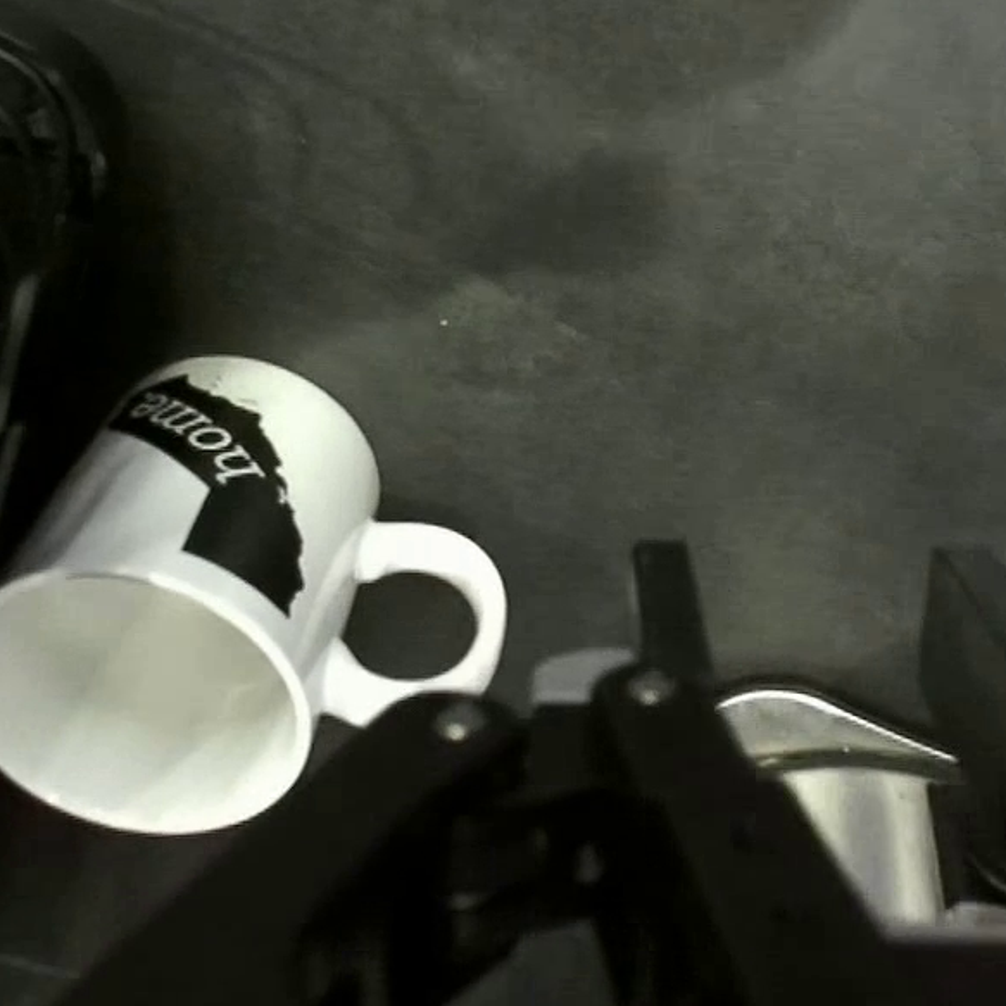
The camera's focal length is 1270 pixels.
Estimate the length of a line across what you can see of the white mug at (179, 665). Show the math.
Physical span ≈ 12.7 cm
Edge pixels: (44, 799), (377, 473)
Apparent span = sqrt((377 - 44)^2 + (799 - 473)^2) = 466 px
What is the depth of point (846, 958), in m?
0.08
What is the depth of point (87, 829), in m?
0.47
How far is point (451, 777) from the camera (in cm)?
10.9
